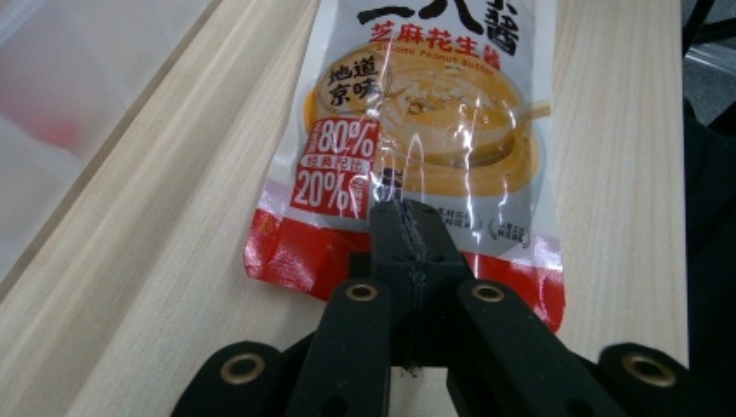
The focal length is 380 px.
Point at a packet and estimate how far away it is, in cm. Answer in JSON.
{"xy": [420, 125], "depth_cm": 11.3}
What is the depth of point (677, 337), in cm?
11.7
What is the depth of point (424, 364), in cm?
7.9
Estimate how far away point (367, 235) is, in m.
0.095
